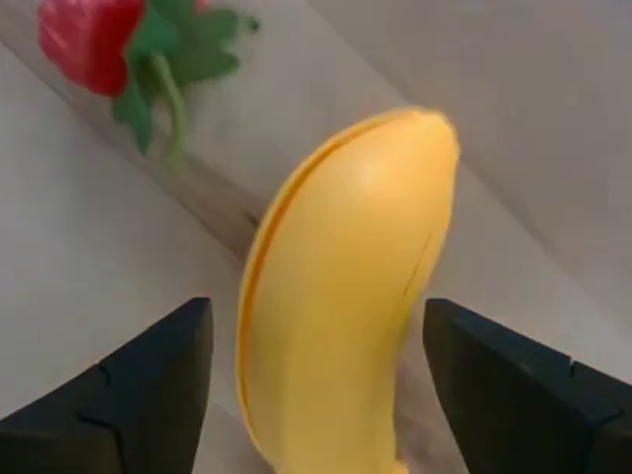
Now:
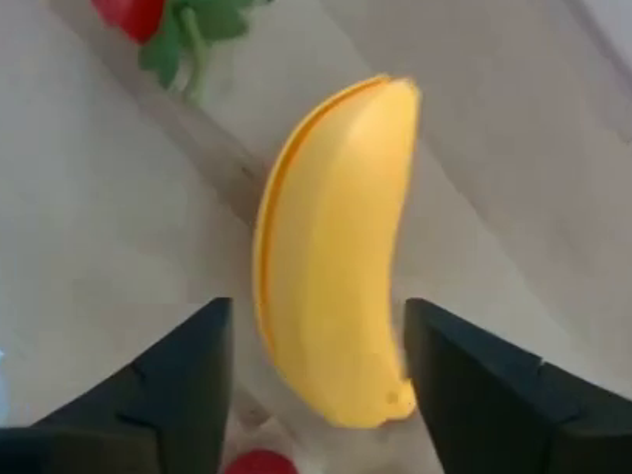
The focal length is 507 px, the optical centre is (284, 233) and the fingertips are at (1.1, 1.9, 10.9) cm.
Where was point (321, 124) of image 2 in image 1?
[325, 165]
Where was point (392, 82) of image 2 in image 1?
[425, 115]
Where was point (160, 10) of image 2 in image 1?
[121, 60]
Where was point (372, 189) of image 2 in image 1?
[391, 228]
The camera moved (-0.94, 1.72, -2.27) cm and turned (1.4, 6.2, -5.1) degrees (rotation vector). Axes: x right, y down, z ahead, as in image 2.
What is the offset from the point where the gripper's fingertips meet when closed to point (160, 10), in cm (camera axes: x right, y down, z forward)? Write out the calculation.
Same point in image 1: (121, 60)
Lens distortion: small
Corrected for the turn = (121, 60) rotated by (-1.4, -6.2, 5.1) degrees = (76, 50)
Parallax in x = 76 - 160 = -84 px
Pixels from centre = 76 - 284 = -208 px
Depth = (focal length * move right - pixels from centre * move ahead) / parallax = (507 * (-0.94) - (-208) * (-2.27)) / (-84) = (-476.58 - 472.16) / (-84) = -948.74 / (-84) = 11.3 cm
Right of the camera = (x - centre x) * depth / focal length = (160 - 284) * 11.3 / 507 = -2.8 cm
Down from the camera = (y - centre y) * depth / focal length = (10 - 233) * 11.3 / 507 = -5.0 cm
Offset = (right, down, depth) - fingertips = (-2.8, -5.0, 11.3) - (1.1, 1.9, 10.9) = (-3.9, -6.9, 0.4) cm
Would closing now pinch that exact spot? no
